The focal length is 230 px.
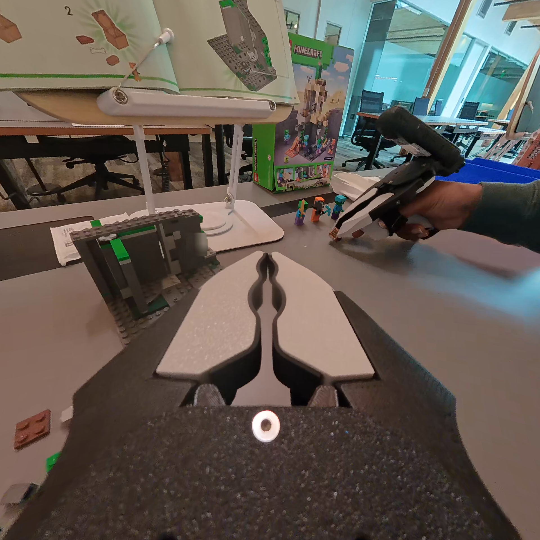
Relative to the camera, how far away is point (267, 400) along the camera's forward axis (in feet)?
0.58

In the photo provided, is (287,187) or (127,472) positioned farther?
(287,187)

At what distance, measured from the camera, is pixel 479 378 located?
8.09 inches

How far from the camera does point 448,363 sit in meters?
0.21

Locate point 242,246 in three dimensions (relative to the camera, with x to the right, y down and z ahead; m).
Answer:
(-0.041, -0.035, 0.334)

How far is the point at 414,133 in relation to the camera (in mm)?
283

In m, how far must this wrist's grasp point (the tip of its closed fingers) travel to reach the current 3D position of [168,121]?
0.22

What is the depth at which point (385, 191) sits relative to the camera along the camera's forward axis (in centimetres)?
34.8

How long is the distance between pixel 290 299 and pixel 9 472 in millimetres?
197

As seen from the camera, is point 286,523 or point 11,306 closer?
point 286,523

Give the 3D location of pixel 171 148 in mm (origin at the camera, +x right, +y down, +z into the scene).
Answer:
(-621, -765, 1422)

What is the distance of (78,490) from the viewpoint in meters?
0.04

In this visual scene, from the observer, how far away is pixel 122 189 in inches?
86.04

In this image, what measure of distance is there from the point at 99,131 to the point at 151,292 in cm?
139.0

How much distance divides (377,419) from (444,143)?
36.2cm

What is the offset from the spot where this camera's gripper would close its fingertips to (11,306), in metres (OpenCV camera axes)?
(-0.253, 0.045, 0.079)

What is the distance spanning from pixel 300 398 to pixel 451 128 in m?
4.70

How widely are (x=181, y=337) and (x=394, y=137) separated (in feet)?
1.16

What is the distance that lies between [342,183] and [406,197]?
0.27m

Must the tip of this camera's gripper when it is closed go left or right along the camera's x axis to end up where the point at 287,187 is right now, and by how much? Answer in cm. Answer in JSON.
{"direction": "right", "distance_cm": 4.1}

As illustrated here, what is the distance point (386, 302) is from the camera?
0.27 metres

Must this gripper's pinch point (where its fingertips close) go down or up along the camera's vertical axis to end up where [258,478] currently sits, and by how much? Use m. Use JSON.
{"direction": "down", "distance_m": 0.048}

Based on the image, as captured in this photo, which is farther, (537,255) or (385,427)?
(537,255)

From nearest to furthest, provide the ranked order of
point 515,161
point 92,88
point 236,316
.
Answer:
point 236,316
point 92,88
point 515,161

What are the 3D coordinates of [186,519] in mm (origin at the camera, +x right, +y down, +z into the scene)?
(-14, 41, 37)

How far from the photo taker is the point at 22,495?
0.398 feet

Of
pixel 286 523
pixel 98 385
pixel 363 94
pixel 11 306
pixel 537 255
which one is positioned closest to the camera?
pixel 286 523
